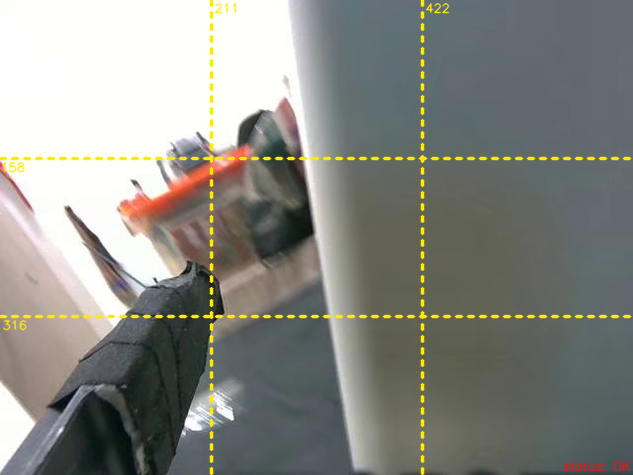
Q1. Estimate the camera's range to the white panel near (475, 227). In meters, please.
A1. 0.061

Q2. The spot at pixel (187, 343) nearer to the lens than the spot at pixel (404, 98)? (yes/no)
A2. no

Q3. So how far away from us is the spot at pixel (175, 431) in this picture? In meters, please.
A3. 0.077

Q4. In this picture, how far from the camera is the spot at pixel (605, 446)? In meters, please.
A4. 0.058

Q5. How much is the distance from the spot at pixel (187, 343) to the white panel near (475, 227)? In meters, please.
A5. 0.061

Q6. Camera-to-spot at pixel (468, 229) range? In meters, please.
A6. 0.061

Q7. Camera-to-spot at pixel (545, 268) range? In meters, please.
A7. 0.057

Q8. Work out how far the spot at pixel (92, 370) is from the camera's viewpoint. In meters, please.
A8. 0.065

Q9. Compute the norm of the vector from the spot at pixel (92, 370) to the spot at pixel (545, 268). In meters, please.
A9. 0.070

